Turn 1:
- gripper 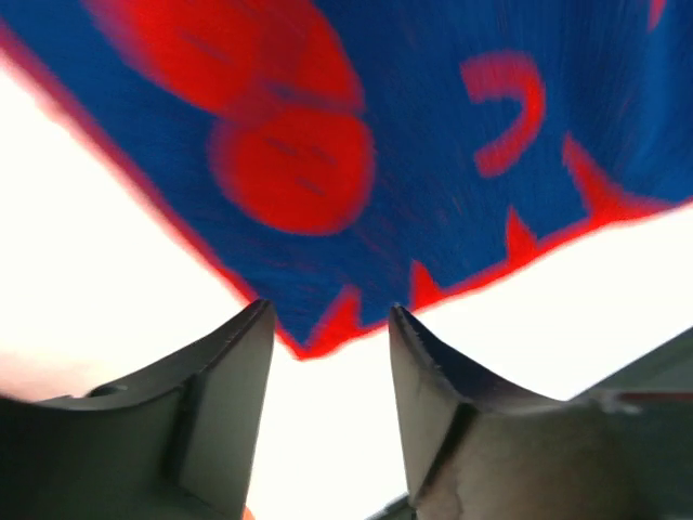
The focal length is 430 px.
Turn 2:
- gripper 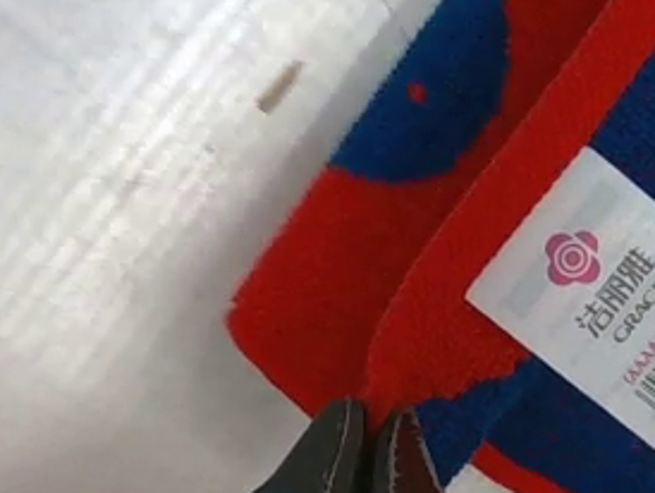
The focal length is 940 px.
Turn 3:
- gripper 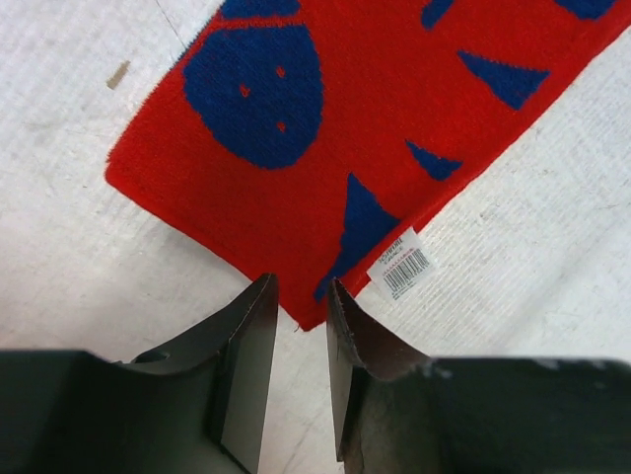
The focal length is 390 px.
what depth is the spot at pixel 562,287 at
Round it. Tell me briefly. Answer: Estimated at 8in.
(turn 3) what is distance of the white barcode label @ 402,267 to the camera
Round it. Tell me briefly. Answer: The camera is 8in from the white barcode label @ 402,267.
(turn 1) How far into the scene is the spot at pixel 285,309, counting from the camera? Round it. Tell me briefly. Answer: It's roughly 9in from the lens.
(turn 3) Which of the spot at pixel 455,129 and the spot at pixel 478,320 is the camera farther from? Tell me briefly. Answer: The spot at pixel 478,320.
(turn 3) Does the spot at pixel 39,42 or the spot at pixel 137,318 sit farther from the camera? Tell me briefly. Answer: My answer is the spot at pixel 137,318.
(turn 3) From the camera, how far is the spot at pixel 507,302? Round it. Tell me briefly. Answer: Estimated at 8in.
